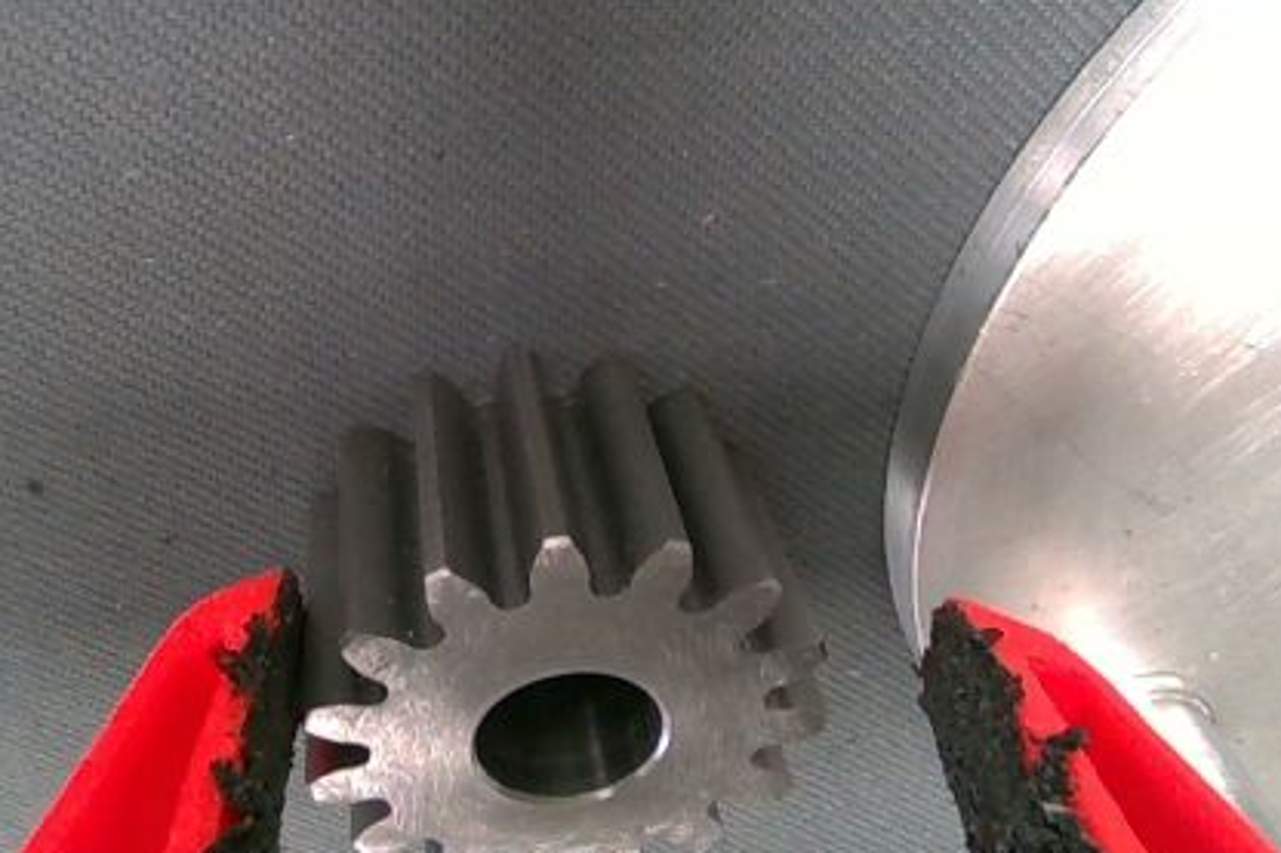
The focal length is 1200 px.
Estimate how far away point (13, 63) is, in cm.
8.5
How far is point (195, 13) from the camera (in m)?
0.085
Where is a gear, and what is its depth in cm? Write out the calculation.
Pixel: (565, 648)
Edge pixels: (309, 625), (808, 625)
Size in pixels = 808 - 309 = 499 px
Real size: about 3.9 cm
Distance = focal length * real size / size in pixels = 1200 * 3.9 / 499 = 9.4 cm
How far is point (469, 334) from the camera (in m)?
0.102
